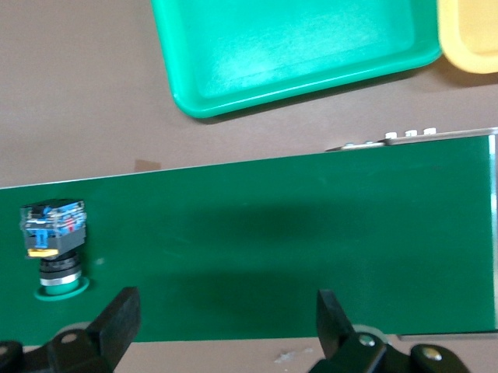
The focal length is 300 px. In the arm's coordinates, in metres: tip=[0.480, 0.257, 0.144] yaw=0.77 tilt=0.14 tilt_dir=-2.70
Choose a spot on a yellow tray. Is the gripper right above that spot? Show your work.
Yellow tray: at (468, 21)
Spot straight below the gripper: (250, 253)
Offset right in the picture ≈ 0.191 m
Offset up in the picture ≈ 0.200 m
Picture right, in the arm's axes = (cos(yaw), sin(yaw)) = (cos(0.77), sin(0.77)) = (0.718, 0.696)
Picture up, in the arm's axes = (-sin(yaw), cos(yaw)) = (-0.696, 0.718)
Move = offset right × picture right + offset up × picture up = 0.191 × (0.718, 0.696) + 0.200 × (-0.696, 0.718) = (-0.002, 0.277) m
New position = tip + move = (0.480, 0.257) + (-0.002, 0.277) = (0.478, 0.534) m
Length of the move = √((-0.002)² + 0.277²) = 0.277 m
Lined up (within 0.02 m)? 0.277 ≥ 0.02, so no
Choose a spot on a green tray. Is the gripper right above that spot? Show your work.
Green tray: at (237, 54)
Spot straight below the gripper: (250, 253)
Offset right in the picture ≈ -0.018 m
Offset up in the picture ≈ 0.182 m
Picture right, in the arm's axes = (cos(yaw), sin(yaw)) = (cos(0.77), sin(0.77)) = (0.718, 0.696)
Picture up, in the arm's axes = (-sin(yaw), cos(yaw)) = (-0.696, 0.718)
Move = offset right × picture right + offset up × picture up = -0.018 × (0.718, 0.696) + 0.182 × (-0.696, 0.718) = (-0.140, 0.118) m
New position = tip + move = (0.480, 0.257) + (-0.140, 0.118) = (0.340, 0.375) m
Length of the move = √((-0.140)² + 0.118²) = 0.183 m
Lined up (within 0.02 m)? 0.183 ≥ 0.02, so no
